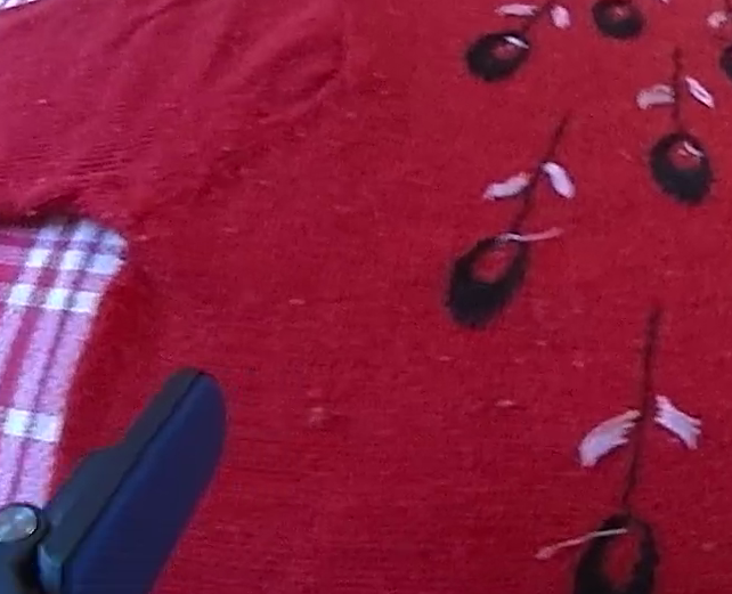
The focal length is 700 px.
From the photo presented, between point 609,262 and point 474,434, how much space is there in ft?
0.182

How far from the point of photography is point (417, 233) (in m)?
0.175

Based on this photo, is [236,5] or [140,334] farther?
[236,5]

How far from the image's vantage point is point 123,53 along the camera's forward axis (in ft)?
0.771

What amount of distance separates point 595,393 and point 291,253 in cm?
8.0

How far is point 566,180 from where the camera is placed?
17.9cm

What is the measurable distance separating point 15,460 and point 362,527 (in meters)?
0.086

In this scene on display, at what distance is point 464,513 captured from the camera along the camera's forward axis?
13.3cm

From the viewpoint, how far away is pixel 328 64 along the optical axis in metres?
0.216

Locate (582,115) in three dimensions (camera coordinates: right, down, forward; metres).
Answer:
(0.063, -0.053, 0.193)

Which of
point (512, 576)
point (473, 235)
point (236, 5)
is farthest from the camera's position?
point (236, 5)

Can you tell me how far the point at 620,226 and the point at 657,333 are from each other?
3.3 centimetres

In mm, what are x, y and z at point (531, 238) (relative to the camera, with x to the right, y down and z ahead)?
(41, -14, 169)

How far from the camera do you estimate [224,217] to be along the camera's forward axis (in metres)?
0.183

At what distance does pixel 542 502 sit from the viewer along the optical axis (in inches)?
5.18

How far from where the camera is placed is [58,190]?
0.196 meters

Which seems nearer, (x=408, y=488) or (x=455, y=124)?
(x=408, y=488)

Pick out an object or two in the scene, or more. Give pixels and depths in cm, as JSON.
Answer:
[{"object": "red knit sweater", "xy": [303, 274], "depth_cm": 17.0}]
